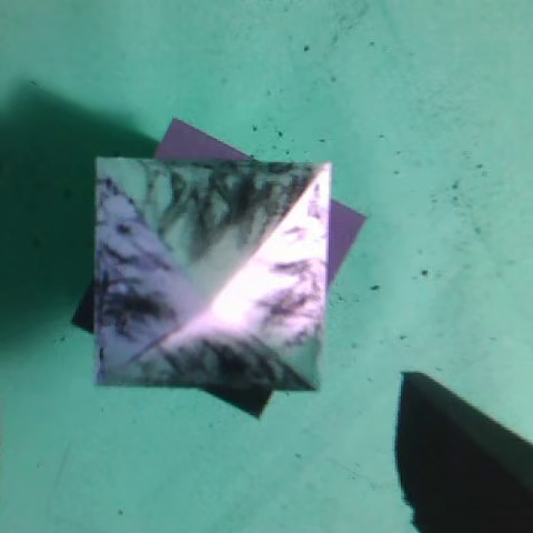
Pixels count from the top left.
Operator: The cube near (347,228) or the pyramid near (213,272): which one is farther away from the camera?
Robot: The cube
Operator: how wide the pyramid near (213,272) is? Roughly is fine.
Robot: Roughly 2 inches
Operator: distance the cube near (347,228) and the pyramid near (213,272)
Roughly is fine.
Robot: Roughly 2 inches
